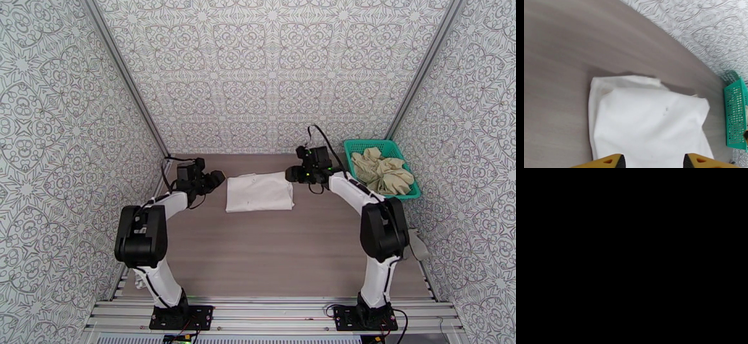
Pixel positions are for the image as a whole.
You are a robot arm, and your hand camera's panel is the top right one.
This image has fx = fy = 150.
how far is the T-shirt at [648, 124] away from the gripper tips
14.9 cm

